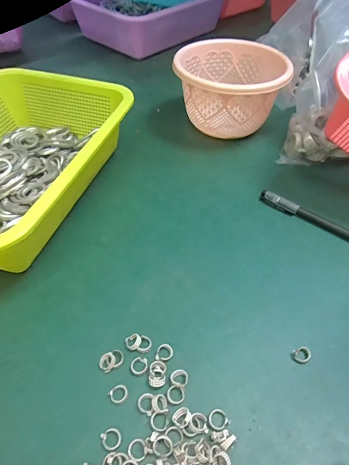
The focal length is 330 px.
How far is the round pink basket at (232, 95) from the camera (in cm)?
45.2
